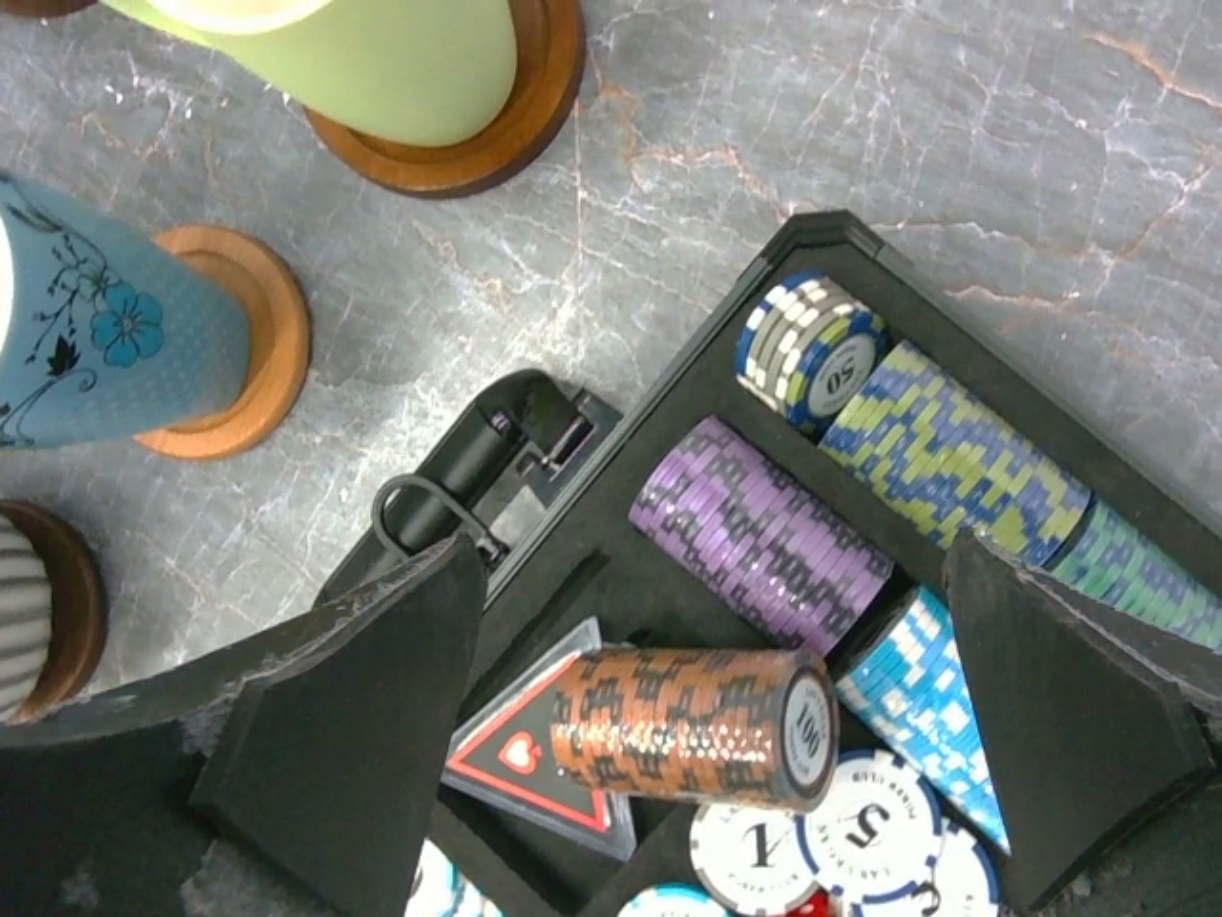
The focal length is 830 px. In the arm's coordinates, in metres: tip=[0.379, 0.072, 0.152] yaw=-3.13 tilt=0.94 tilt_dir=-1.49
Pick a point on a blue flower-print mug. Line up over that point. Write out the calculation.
Blue flower-print mug: pixel (81, 339)
Where the gripper would land: (743, 536)
Gap right in the image ≈ -0.179 m
Gap up in the image ≈ 0.055 m
Image right, in the arm's axes = (cos(yaw), sin(yaw)) = (cos(-3.13), sin(-3.13)) = (-1.000, -0.012)
Image up, in the arm's axes = (-sin(yaw), cos(yaw)) = (0.012, -1.000)
Move = gap right · image right + gap up · image up = -0.179 · (-1.000, -0.012) + 0.055 · (0.012, -1.000) = (0.180, -0.053) m
Goal = tip + move = (0.379, 0.072) + (0.180, -0.053) = (0.559, 0.019) m
Length of the move = √(0.180² + (-0.053)²) = 0.188 m
Lined up before moving (within 0.02 m)? 0.188 ≥ 0.02, so no
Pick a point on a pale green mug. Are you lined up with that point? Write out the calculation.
Pale green mug: pixel (396, 67)
Where the gripper would land: (743, 536)
Gap right in the image ≈ -0.097 m
Gap up in the image ≈ 0.133 m
Image right, in the arm's axes = (cos(yaw), sin(yaw)) = (cos(-3.13), sin(-3.13)) = (-1.000, -0.012)
Image up, in the arm's axes = (-sin(yaw), cos(yaw)) = (0.012, -1.000)
Move = gap right · image right + gap up · image up = -0.097 · (-1.000, -0.012) + 0.133 · (0.012, -1.000) = (0.099, -0.132) m
Goal = tip + move = (0.379, 0.072) + (0.099, -0.132) = (0.478, -0.060) m
Length of the move = √(0.099² + (-0.132)²) = 0.165 m
Lined up (within 0.02 m)? 0.165 ≥ 0.02, so no
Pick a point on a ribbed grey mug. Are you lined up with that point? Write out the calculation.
Ribbed grey mug: pixel (8, 581)
Where the gripper would land: (743, 536)
Gap right in the image ≈ -0.261 m
Gap up in the image ≈ -0.017 m
Image right, in the arm's axes = (cos(yaw), sin(yaw)) = (cos(-3.13), sin(-3.13)) = (-1.000, -0.012)
Image up, in the arm's axes = (-sin(yaw), cos(yaw)) = (0.012, -1.000)
Move = gap right · image right + gap up · image up = -0.261 · (-1.000, -0.012) + (-0.017) · (0.012, -1.000) = (0.261, 0.020) m
Goal = tip + move = (0.379, 0.072) + (0.261, 0.020) = (0.640, 0.092) m
Length of the move = √(0.261² + 0.020²) = 0.262 m
Lined up (within 0.02 m)? 0.262 ≥ 0.02, so no
